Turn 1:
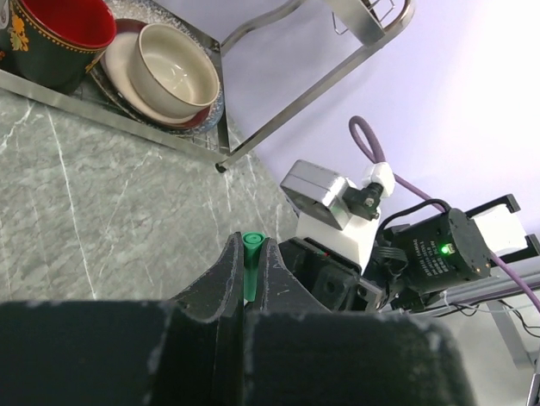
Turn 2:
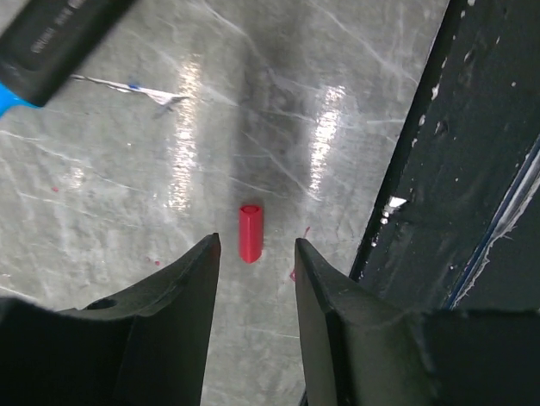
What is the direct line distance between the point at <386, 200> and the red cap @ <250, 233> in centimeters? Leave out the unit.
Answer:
8
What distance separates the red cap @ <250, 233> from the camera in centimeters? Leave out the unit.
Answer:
18
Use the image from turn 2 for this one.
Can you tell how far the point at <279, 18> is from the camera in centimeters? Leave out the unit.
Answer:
14
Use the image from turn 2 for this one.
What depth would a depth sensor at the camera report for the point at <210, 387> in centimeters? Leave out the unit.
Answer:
25
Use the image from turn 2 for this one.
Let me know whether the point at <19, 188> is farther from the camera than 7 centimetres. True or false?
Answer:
True.
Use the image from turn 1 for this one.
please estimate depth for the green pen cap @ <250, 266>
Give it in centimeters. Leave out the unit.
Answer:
11
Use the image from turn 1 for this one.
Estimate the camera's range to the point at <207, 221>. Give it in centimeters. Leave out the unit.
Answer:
57
